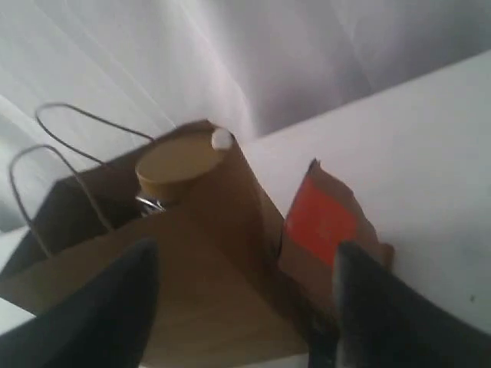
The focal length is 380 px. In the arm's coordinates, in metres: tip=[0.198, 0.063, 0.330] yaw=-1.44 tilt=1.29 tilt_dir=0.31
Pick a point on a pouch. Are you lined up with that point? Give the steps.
Pouch: at (330, 222)
Spot straight below the gripper: below the image
Offset right in the image ≈ -0.024 m
Offset up in the image ≈ 0.196 m
Image right, in the arm's axes = (cos(yaw), sin(yaw)) = (cos(-1.44), sin(-1.44)) = (0.130, -0.991)
Image up, in the arm's axes = (-sin(yaw), cos(yaw)) = (0.991, 0.130)
Move = offset right × image right + offset up × image up = -0.024 × (0.130, -0.991) + 0.196 × (0.991, 0.130) = (0.191, 0.049) m
Goal = tip + move = (0.198, 0.063) + (0.191, 0.049) = (0.389, 0.112) m
Distance to move = √(0.191² + 0.049²) = 0.197 m
Lined up (within 0.02 m)? 0.197 ≥ 0.02, so no
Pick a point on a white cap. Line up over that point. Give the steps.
White cap: at (221, 138)
Spot straight below the gripper: below the image
Offset right in the image ≈ -0.068 m
Offset up in the image ≈ 0.212 m
Image right, in the arm's axes = (cos(yaw), sin(yaw)) = (cos(-1.44), sin(-1.44)) = (0.130, -0.991)
Image up, in the arm's axes = (-sin(yaw), cos(yaw)) = (0.991, 0.130)
Move = offset right × image right + offset up × image up = -0.068 × (0.130, -0.991) + 0.212 × (0.991, 0.130) = (0.201, 0.095) m
Goal = tip + move = (0.198, 0.063) + (0.201, 0.095) = (0.399, 0.158) m
Distance to move = √(0.201² + 0.095²) = 0.222 m
Lined up before the move (within 0.02 m)? 0.222 ≥ 0.02, so no
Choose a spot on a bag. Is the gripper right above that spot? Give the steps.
Bag: at (200, 307)
Spot straight below the gripper: below the image
Offset right in the image ≈ -0.163 m
Offset up in the image ≈ 0.129 m
Image right, in the arm's axes = (cos(yaw), sin(yaw)) = (cos(-1.44), sin(-1.44)) = (0.130, -0.991)
Image up, in the arm's axes = (-sin(yaw), cos(yaw)) = (0.991, 0.130)
Move = offset right × image right + offset up × image up = -0.163 × (0.130, -0.991) + 0.129 × (0.991, 0.130) = (0.107, 0.178) m
Goal = tip + move = (0.198, 0.063) + (0.107, 0.178) = (0.305, 0.241) m
Distance to move = √(0.107² + 0.178²) = 0.208 m
Lined up (within 0.02 m)? 0.208 ≥ 0.02, so no
